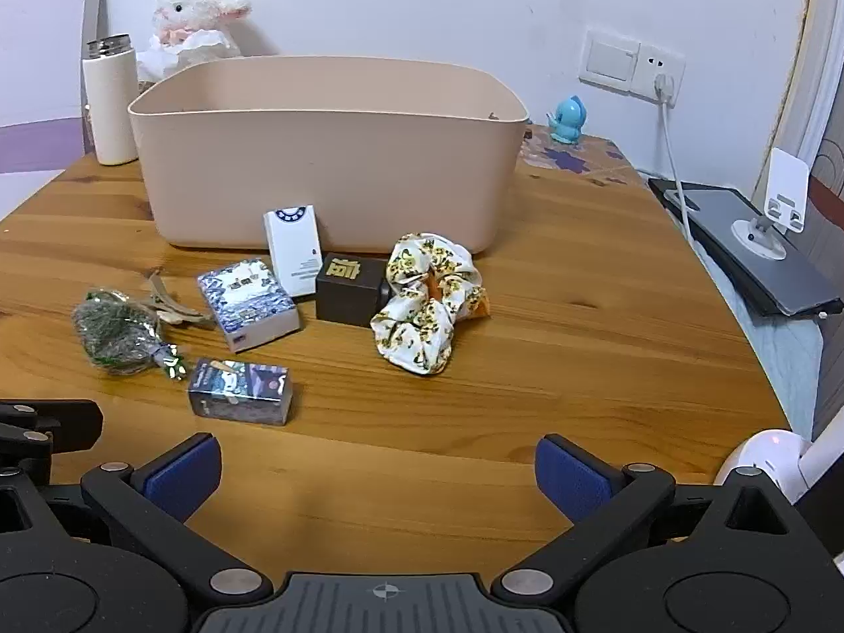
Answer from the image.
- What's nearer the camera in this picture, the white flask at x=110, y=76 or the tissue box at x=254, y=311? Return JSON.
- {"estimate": "tissue box"}
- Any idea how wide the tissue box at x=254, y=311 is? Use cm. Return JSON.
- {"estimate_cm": 4.6}
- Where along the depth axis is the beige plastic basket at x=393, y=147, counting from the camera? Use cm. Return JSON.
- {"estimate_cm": 30.9}
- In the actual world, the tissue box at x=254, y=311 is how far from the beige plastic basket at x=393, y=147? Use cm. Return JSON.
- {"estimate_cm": 13.8}
